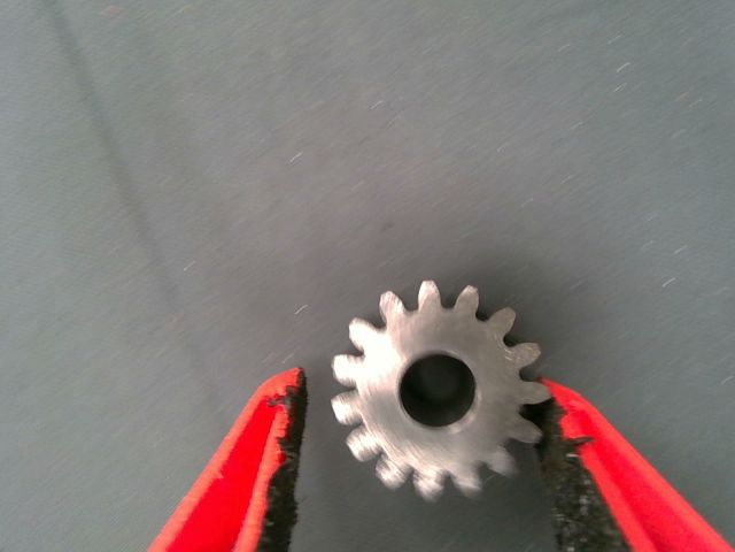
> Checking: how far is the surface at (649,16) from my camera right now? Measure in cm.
Approximately 10.7 centimetres.
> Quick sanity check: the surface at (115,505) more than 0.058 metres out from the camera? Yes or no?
Yes.
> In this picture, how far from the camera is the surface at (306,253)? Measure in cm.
The camera is 11.1 centimetres from the surface at (306,253).
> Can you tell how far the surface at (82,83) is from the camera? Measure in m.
Close to 0.117 metres.
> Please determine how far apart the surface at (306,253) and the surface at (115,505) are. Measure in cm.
8.2 centimetres
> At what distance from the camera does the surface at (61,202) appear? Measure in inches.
Maybe 4.6 inches.
